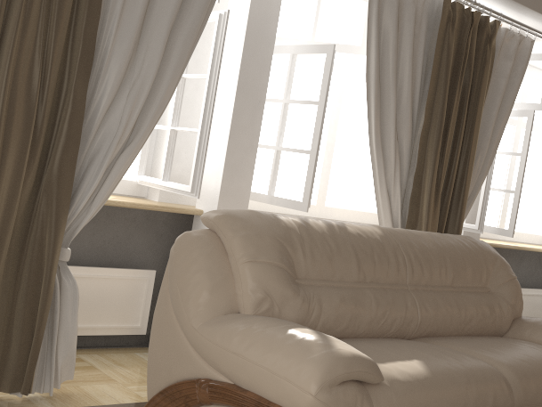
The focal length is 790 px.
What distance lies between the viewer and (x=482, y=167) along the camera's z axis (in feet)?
16.3

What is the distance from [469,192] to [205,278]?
248 centimetres

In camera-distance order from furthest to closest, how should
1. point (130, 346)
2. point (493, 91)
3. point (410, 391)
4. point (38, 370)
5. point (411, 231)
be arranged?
point (493, 91) → point (130, 346) → point (411, 231) → point (38, 370) → point (410, 391)

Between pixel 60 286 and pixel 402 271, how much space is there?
1.45m

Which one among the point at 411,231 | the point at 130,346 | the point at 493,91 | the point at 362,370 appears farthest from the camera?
the point at 493,91

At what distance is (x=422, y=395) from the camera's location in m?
2.64

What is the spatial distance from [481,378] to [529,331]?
1.00 metres

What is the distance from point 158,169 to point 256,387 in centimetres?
208

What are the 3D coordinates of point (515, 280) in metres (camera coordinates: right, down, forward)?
(1.24, 0.39, 3.94)

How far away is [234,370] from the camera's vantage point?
103 inches

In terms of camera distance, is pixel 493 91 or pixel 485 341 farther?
pixel 493 91

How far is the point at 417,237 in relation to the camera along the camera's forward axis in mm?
3676

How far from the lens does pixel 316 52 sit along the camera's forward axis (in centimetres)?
432

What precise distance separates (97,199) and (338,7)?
253cm

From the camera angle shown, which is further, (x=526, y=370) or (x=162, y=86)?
(x=162, y=86)

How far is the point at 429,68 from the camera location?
452cm

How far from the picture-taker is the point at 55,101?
10.4ft

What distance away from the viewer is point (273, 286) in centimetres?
289

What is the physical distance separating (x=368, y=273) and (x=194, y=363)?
87 centimetres

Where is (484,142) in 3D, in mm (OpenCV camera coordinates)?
(1341, -385, 4891)

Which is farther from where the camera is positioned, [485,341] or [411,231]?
[411,231]

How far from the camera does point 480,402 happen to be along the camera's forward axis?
283cm

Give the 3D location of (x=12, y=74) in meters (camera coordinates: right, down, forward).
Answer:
(-0.95, -0.48, 2.96)
